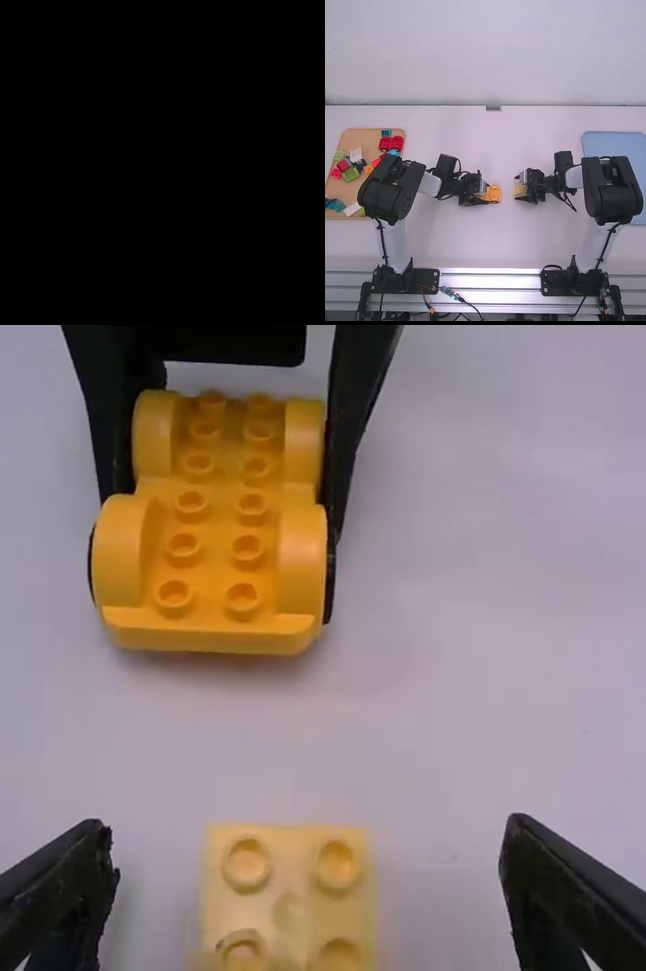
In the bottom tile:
How do I get my jaws over to the pale block at (x=290, y=897)? Need all three directions. Answer in mm. Return JSON. Count right and down and forward as positive. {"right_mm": -3, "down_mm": 7, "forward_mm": -5}
